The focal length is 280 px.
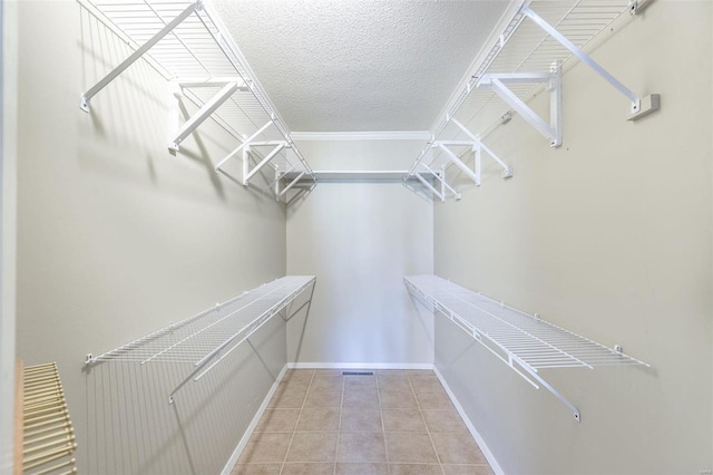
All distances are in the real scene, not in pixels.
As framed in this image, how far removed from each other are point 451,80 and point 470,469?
2.30m

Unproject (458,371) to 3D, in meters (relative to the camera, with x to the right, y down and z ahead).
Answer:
(0.77, 1.01, 2.09)

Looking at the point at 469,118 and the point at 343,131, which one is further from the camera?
the point at 343,131

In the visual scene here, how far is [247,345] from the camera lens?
1.86m

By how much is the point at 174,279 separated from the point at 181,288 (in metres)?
0.06

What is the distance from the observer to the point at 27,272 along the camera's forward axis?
616 millimetres

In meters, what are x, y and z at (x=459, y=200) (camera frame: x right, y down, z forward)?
(0.76, -0.28, 2.06)

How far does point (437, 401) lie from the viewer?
87.5 inches

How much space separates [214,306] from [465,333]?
1621mm

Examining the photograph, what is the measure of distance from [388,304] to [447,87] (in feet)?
6.30

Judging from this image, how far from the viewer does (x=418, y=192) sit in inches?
110

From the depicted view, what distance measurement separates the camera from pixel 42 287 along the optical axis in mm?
648

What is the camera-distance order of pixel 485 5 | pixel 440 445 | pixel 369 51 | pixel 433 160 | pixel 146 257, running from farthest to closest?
1. pixel 433 160
2. pixel 440 445
3. pixel 369 51
4. pixel 485 5
5. pixel 146 257

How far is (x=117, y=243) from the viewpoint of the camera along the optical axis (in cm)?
86

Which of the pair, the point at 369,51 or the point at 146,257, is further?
the point at 369,51

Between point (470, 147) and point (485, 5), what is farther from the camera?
point (470, 147)

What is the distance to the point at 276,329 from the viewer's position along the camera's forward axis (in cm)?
247

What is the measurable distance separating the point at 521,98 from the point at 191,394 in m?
1.98

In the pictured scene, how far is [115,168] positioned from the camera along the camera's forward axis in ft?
2.81

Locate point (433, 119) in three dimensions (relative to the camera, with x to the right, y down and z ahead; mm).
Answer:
(656, -996, 2363)

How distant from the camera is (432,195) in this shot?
108 inches

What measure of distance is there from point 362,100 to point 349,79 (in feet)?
0.97

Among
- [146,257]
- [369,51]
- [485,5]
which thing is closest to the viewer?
[146,257]
